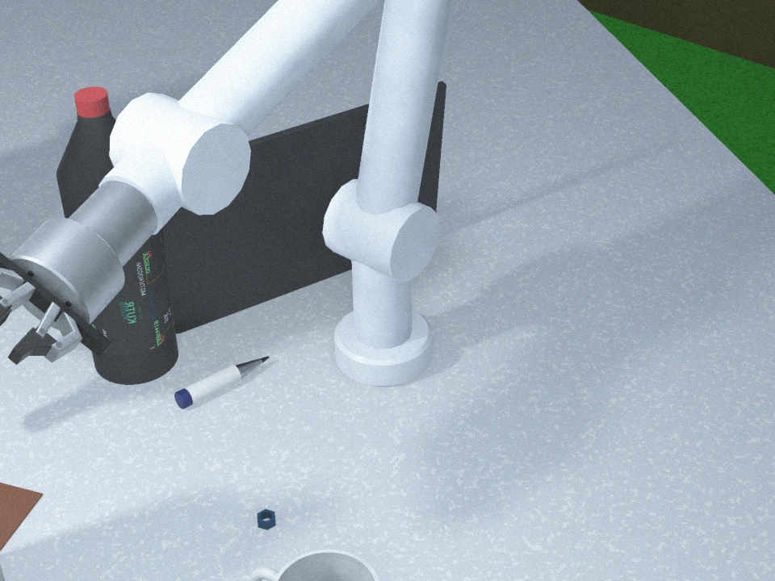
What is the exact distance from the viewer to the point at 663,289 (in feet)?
4.589

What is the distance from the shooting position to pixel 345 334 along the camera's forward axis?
1.286 metres

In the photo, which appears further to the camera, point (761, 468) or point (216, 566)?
point (761, 468)

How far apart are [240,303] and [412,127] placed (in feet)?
1.094

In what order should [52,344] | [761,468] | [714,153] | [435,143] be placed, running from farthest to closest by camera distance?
[714,153]
[435,143]
[761,468]
[52,344]

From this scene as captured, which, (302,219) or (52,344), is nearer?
(52,344)

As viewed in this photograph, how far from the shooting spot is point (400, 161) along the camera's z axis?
1.154 metres

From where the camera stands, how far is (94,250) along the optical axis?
0.900 metres

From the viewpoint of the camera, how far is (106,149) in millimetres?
1136

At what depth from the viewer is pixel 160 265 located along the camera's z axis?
1229 millimetres

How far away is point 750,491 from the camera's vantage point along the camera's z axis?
1148mm

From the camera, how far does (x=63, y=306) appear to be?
90.0cm

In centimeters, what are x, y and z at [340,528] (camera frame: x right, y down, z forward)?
(-4.2, 21.4, 111.9)

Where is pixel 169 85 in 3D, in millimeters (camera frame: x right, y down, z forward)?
(-317, -297, 1807)

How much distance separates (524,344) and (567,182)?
33.3 centimetres

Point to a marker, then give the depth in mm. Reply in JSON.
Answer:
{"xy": [215, 382], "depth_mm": 1256}

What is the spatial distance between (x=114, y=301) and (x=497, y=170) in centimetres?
59.1

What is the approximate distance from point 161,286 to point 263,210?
140 millimetres
